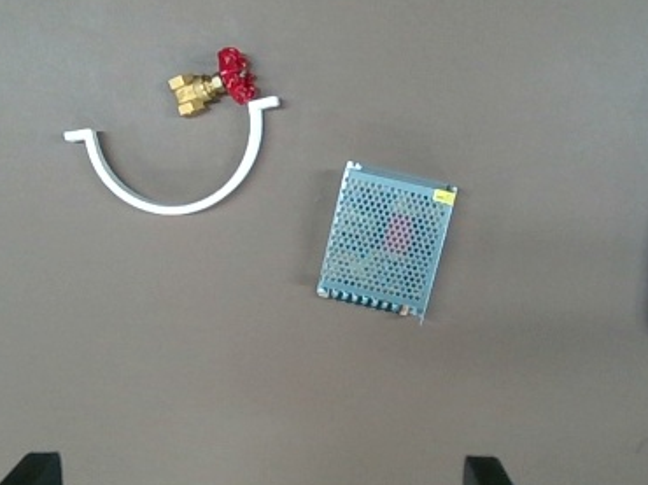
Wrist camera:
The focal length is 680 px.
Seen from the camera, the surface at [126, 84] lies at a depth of 62.7 cm.
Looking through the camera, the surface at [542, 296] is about 65.6 cm away.
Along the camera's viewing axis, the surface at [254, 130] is 61.1 cm out.
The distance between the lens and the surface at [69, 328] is 66.3 cm.
